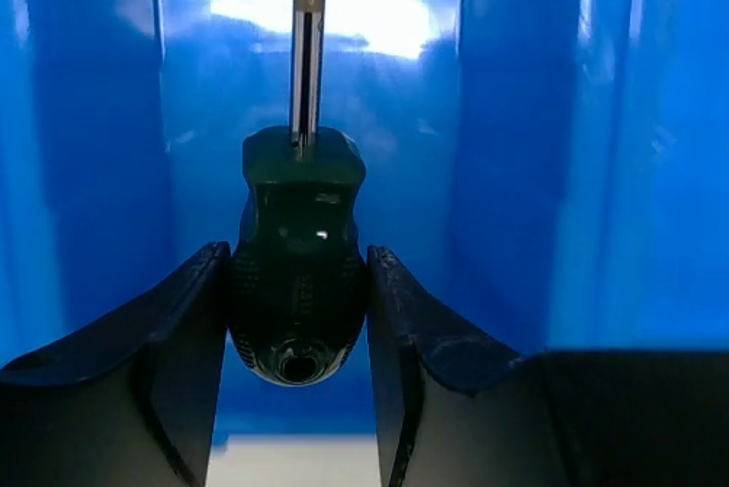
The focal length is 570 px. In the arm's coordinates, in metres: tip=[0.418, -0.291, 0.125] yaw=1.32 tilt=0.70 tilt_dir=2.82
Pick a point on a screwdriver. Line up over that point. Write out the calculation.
Screwdriver: at (298, 275)
Going straight down, the gripper lands at: (298, 258)
Gap right in the image ≈ 0.000 m
Gap up in the image ≈ 0.004 m
Image right, in the arm's axes = (cos(yaw), sin(yaw)) = (cos(1.32), sin(1.32)) = (0.248, 0.969)
Image up, in the arm's axes = (-sin(yaw), cos(yaw)) = (-0.969, 0.248)
Move = gap right × image right + gap up × image up = 0.000 × (0.248, 0.969) + 0.004 × (-0.969, 0.248) = (-0.004, 0.001) m
New position = tip + move = (0.418, -0.291) + (-0.004, 0.001) = (0.414, -0.290) m
Length of the move = √((-0.004)² + 0.001²) = 0.004 m
Lined up before the move (within 0.02 m)? 0.004 < 0.02, so yes
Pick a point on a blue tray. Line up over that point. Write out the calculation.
Blue tray: at (559, 61)
Going straight down, the gripper lands at: (298, 258)
Gap right in the image ≈ 0.068 m
Gap up in the image ≈ 0.050 m
Image right, in the arm's axes = (cos(yaw), sin(yaw)) = (cos(1.32), sin(1.32)) = (0.248, 0.969)
Image up, in the arm's axes = (-sin(yaw), cos(yaw)) = (-0.969, 0.248)
Move = gap right × image right + gap up × image up = 0.068 × (0.248, 0.969) + 0.050 × (-0.969, 0.248) = (-0.032, 0.078) m
New position = tip + move = (0.418, -0.291) + (-0.032, 0.078) = (0.386, -0.213) m
Length of the move = √((-0.032)² + 0.078²) = 0.084 m
Lined up before the move (within 0.02 m)? 0.084 ≥ 0.02, so no
